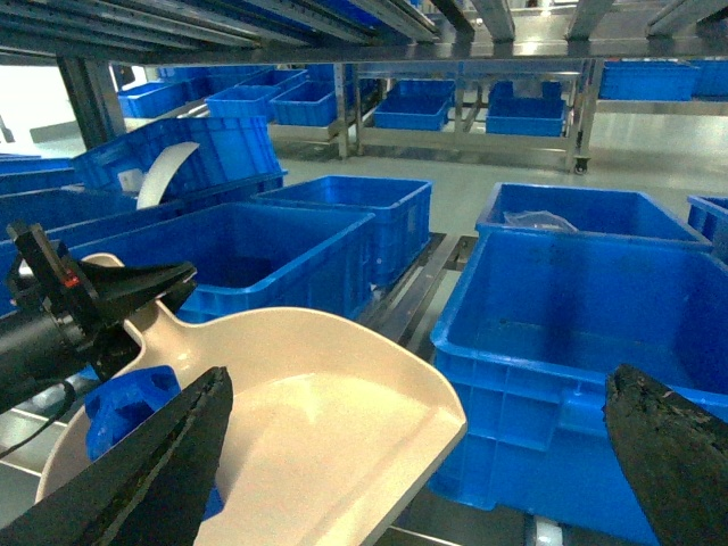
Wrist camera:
(1) Compute the depth of the open blue crate at pixel <569, 319> in camera coordinates.
Solution: 77.4 centimeters
(2) Compute the depth of the tray at pixel <330, 421> in camera coordinates.
Solution: 31.3 centimeters
(3) What distance is there between point <509, 249> and the open blue crate at pixel <569, 319>?
Solution: 15.9 centimeters
(4) Is the gap between the camera and point <302, 391> smaller than 20 centimeters?
Solution: Nope
(5) From this vantage point, how far off is point <673, 494>?
Solution: 7.9 centimeters
(6) Estimate depth: point <47, 198>.
Solution: 98.6 centimeters
(7) Point <509, 249> and point <214, 175>: which is further from the camera?
Solution: Point <214, 175>
(8) Which is nearer to the camera, would you say: point <405, 300> or point <117, 174>?
Solution: Point <405, 300>
